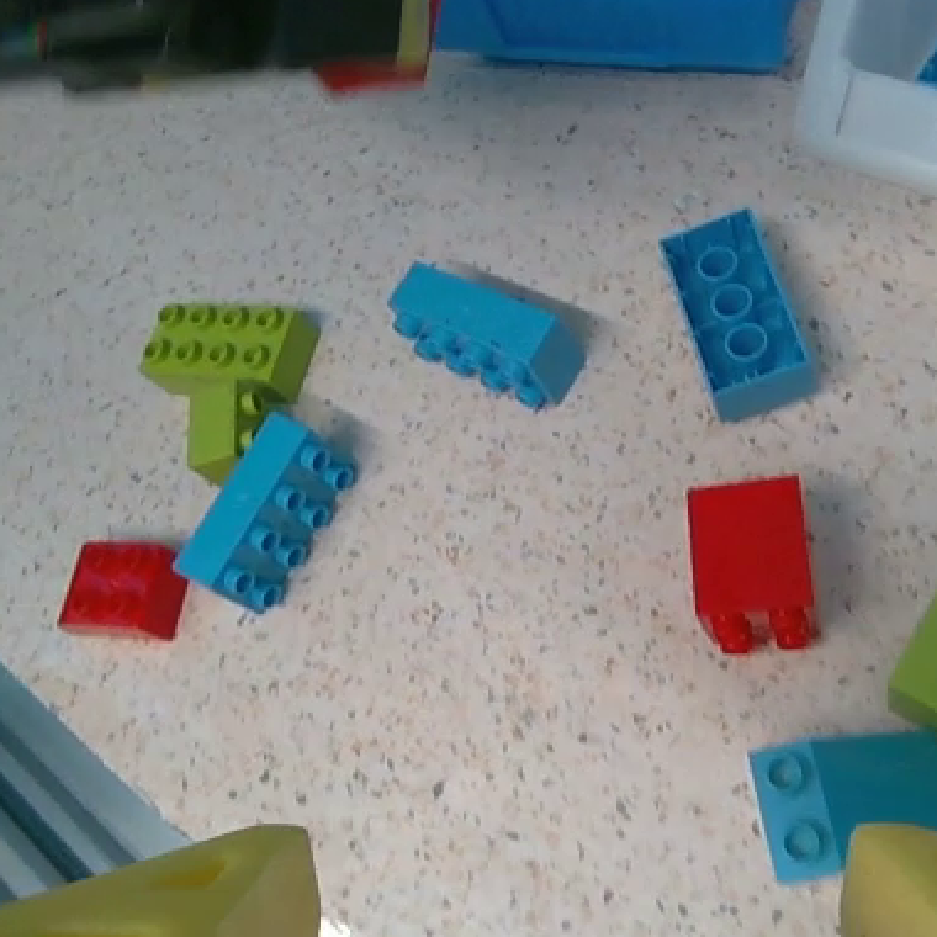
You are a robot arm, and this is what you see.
**Were the photo reflected across its vertical midline, where would the loose red brick @ (x=753, y=558) end up, left or right?**
Left

**Which way should the loose blue brick @ (x=740, y=314) be pushed to move it toward the nearest side edge of the photo, right or left?**
Right

**To push the loose red brick @ (x=753, y=558) away from the gripper, which side of it should your hand go on, right or left, as seen from the camera?**
Left

